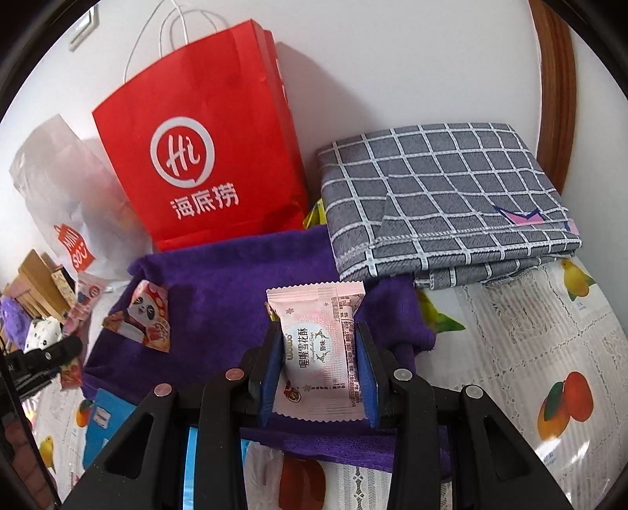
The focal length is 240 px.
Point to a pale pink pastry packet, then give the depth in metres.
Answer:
[320, 349], 0.110 metres

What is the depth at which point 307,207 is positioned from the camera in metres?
0.29

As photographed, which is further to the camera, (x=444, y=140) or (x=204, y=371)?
(x=444, y=140)

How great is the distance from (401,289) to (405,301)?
0.51 inches

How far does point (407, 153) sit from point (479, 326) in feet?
0.76

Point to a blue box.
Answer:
(104,420)

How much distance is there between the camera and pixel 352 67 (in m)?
0.24

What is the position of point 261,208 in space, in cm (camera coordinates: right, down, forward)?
(-6.4, -6.7, 26.2)

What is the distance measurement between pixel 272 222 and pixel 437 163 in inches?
8.86

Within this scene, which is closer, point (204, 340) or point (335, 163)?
point (204, 340)

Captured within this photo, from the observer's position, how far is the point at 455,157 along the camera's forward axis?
26.6 cm

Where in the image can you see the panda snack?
(147,320)

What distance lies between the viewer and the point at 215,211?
0.26 metres

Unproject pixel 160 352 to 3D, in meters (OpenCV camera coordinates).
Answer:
(-0.170, 0.091, 0.207)

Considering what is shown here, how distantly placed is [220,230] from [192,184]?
2.69 inches

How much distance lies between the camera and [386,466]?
10.9 centimetres

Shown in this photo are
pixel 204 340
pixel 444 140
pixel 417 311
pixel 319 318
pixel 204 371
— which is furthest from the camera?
pixel 444 140

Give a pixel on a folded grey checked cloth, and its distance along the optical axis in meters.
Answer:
[440,204], 0.224 meters

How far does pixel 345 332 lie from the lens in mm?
114

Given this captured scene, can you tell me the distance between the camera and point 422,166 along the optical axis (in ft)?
0.89

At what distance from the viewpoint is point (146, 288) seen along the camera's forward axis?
21.9 cm
